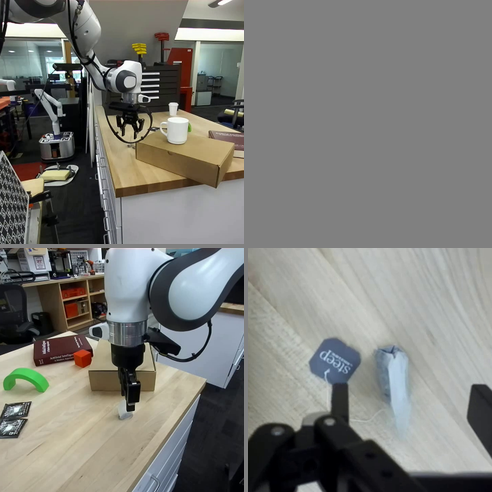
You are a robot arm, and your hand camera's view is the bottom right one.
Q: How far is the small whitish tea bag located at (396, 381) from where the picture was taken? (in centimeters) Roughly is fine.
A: 21
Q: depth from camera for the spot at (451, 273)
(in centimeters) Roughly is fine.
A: 20
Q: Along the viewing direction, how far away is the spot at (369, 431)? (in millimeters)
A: 230
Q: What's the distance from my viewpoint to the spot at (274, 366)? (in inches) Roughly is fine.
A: 8
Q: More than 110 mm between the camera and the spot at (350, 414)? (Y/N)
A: Y
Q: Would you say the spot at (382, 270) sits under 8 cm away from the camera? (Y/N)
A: N
